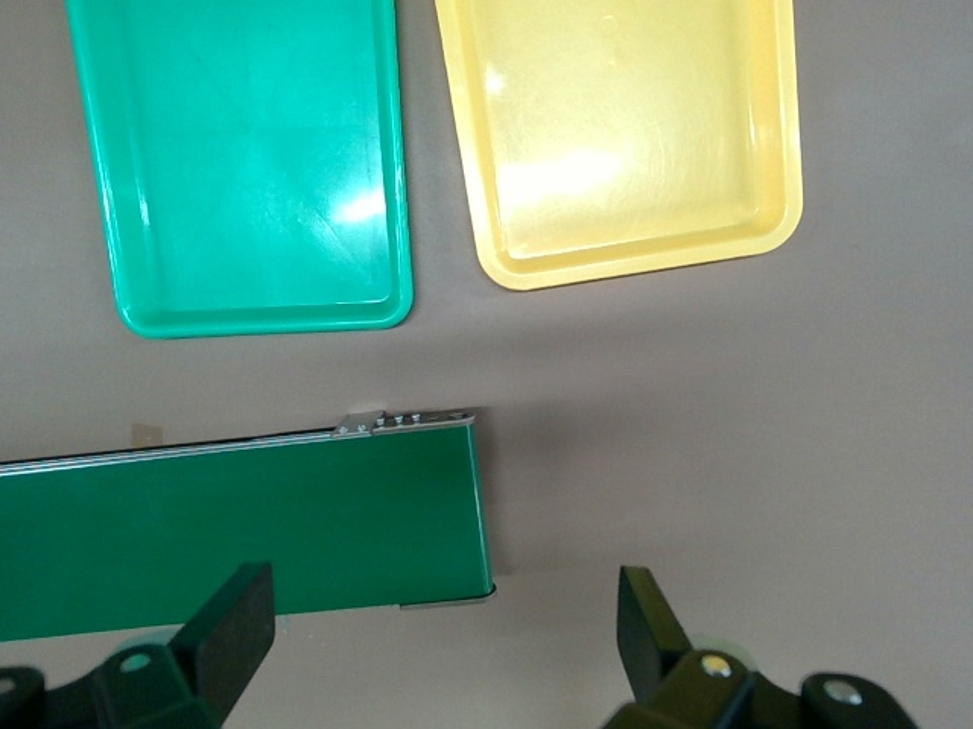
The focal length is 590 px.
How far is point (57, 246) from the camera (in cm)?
51.1
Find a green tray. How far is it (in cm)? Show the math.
Position in the image: (245, 117)
Opposite edges: (96, 172), (401, 153)
Span in the image = √((401 - 96)² + (172 - 153)²) = 306 px
Physical span ≈ 25.1 cm
Depth = focal length × physical span / span in the image = 590 × 25.1 / 306 = 48.4 cm
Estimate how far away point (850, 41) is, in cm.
47.2
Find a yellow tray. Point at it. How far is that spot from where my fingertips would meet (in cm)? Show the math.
Where the fingertips would meet: at (451, 581), depth ≈ 16.4 cm
Yellow tray: at (630, 140), depth ≈ 48.7 cm
Forward = object depth - fingertip depth = 48.7 - 16.4 = 32.3 cm
Right of the fingertips ≈ 12.7 cm
Down from the fingertips ≈ -24.8 cm
Distance = √(forward² + right² + down²) = √(32.3² + 12.7² + (-24.8)²) = 42.7 cm
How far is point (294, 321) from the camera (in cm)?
50.0
